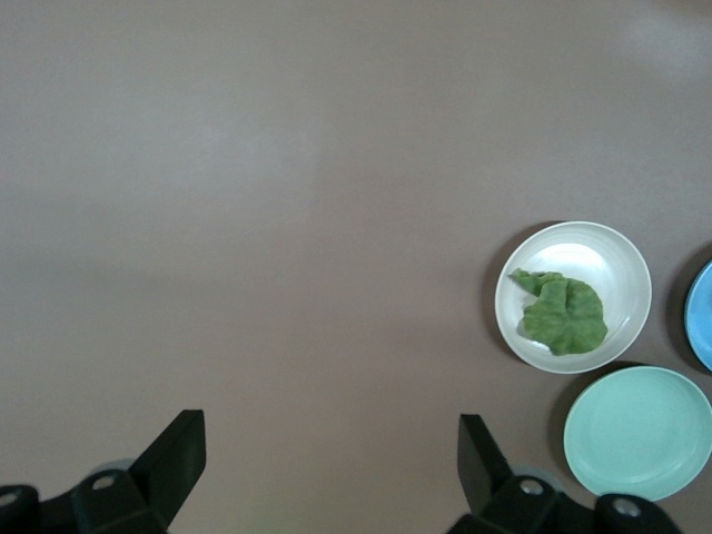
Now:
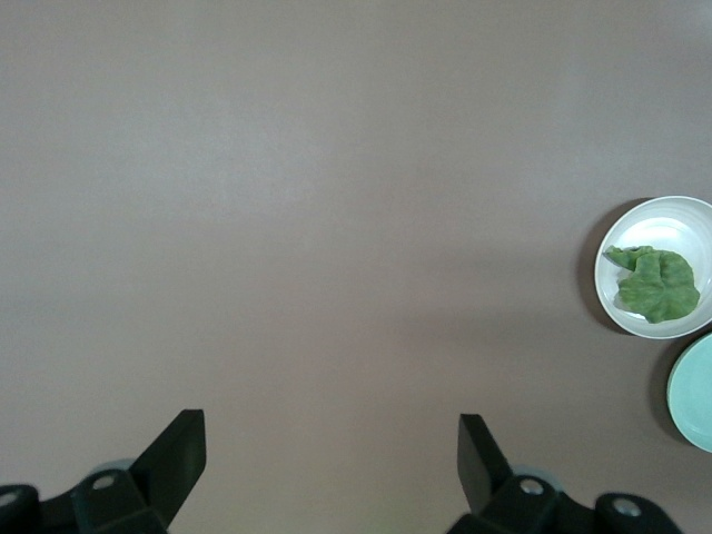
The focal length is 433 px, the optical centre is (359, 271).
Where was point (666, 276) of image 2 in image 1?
[573, 307]
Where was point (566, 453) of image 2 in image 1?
[456, 482]
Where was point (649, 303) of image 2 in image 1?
[551, 333]
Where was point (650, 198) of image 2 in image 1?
[563, 221]
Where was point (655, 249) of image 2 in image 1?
[564, 277]
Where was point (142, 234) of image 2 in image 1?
[22, 204]
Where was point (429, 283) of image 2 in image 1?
[323, 288]
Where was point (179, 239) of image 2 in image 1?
[62, 214]
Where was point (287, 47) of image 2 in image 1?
[188, 19]
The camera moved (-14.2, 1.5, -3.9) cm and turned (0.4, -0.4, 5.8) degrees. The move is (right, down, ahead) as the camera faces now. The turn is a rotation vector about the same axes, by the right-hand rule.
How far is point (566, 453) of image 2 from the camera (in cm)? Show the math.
Match in image 1: (456, 482)
Lens distortion: small
With the camera's turn undone = (456, 482) rotated by (-0.4, 0.4, -5.8) degrees = (481, 475)
Parallax in x = 481 - 566 = -85 px
Pixels from centre = 481 - 359 = 122 px
Depth = (focal length * move right - pixels from centre * move ahead) / parallax = (433 * (-14.2) - 122 * (-3.9)) / (-85) = (-6148.6 - (-475.8)) / (-85) = -5672.8 / (-85) = 66.7 cm
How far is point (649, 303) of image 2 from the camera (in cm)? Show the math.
Match in image 1: (551, 333)
Lens distortion: small
With the camera's turn undone = (551, 333) rotated by (-0.4, 0.4, -5.8) degrees = (560, 316)
Parallax in x = 560 - 649 = -89 px
Pixels from centre = 560 - 359 = 201 px
Depth = (focal length * move right - pixels from centre * move ahead) / parallax = (433 * (-14.2) - 201 * (-3.9)) / (-89) = (-6148.6 - (-783.9)) / (-89) = -5364.7 / (-89) = 60.3 cm
